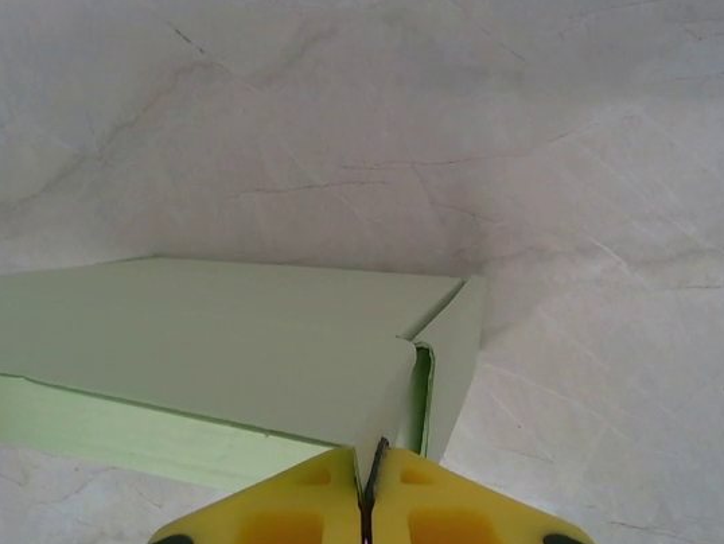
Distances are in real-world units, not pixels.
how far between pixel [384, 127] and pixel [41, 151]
~17 centimeters
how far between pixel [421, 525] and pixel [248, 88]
~20 centimeters
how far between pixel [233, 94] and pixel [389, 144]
~7 centimeters
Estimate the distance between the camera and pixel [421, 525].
~7 centimeters
